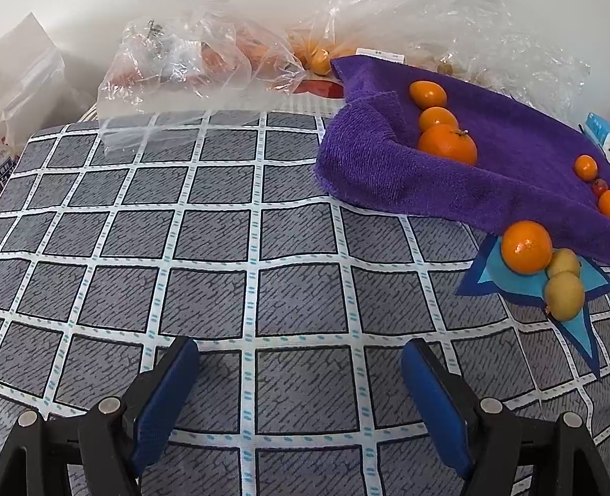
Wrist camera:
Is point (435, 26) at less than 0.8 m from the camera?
Yes

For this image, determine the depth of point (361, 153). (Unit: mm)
159 mm

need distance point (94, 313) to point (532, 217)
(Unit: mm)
246 mm

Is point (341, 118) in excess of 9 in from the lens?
No

